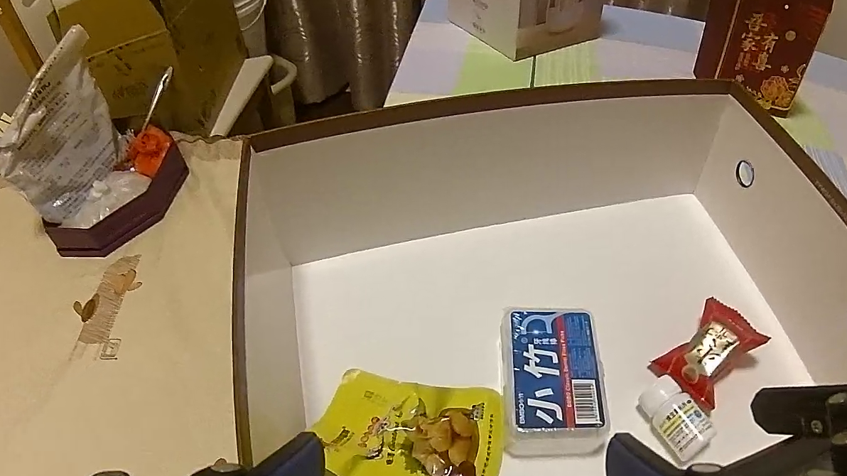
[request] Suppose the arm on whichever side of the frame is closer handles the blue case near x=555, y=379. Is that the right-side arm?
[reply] Yes.
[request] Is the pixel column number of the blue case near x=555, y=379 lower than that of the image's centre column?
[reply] No.
